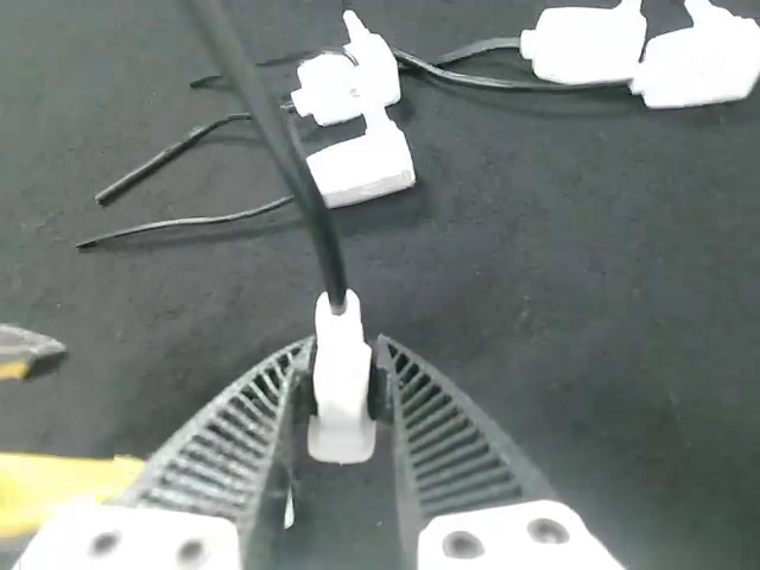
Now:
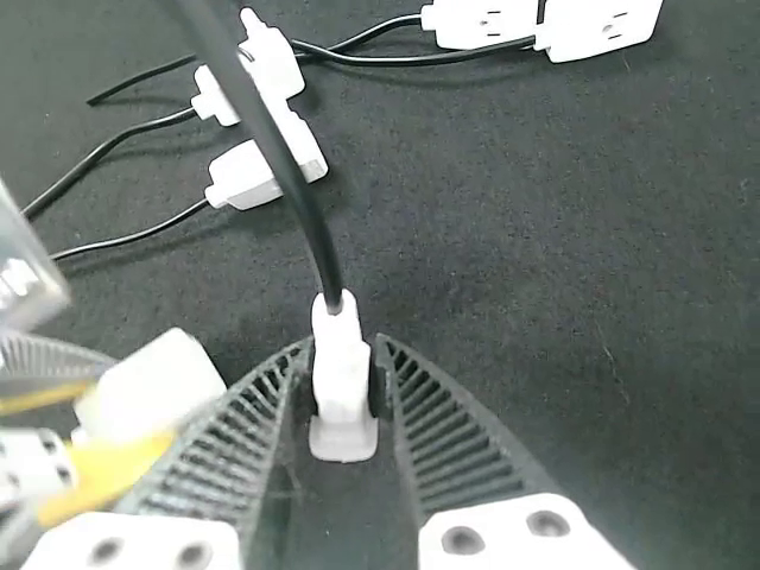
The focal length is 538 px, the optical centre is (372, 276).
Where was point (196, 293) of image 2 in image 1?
[277, 280]
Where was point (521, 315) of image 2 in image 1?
[591, 348]
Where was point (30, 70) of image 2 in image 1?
[139, 46]
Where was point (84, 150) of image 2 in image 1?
[184, 130]
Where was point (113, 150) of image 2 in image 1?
[210, 134]
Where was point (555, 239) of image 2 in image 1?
[632, 279]
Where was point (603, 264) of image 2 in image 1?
[678, 310]
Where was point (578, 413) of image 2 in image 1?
[637, 451]
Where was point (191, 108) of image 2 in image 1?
[292, 104]
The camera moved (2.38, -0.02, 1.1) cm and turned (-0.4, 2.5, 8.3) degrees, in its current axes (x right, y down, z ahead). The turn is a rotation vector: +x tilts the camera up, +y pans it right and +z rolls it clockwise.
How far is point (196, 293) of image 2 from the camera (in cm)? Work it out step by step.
In image 1: (277, 280)
Lens distortion: small
Without the rotation = (277, 280) rotated by (0.4, -2.5, -8.3) degrees = (254, 292)
Disparity in x = 254 - 196 = 58 px
Pixels from centre = 254 - 372 = -118 px
Depth = (focal length * move right - pixels from centre * move ahead) / disparity = (538 * 2.38 - (-118) * 1.1) / 58 = (1280.44 - (-129.8)) / 58 = 1410.24 / 58 = 24.3 cm
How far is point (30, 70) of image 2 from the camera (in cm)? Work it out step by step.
In image 1: (139, 46)
Lens distortion: small
Without the rotation = (139, 46) rotated by (0.4, -2.5, -8.3) degrees = (78, 75)
Disparity in x = 78 - 30 = 48 px
Pixels from centre = 78 - 372 = -294 px
Depth = (focal length * move right - pixels from centre * move ahead) / disparity = (538 * 2.38 - (-294) * 1.1) / 48 = (1280.44 - (-323.4)) / 48 = 1603.84 / 48 = 33.4 cm
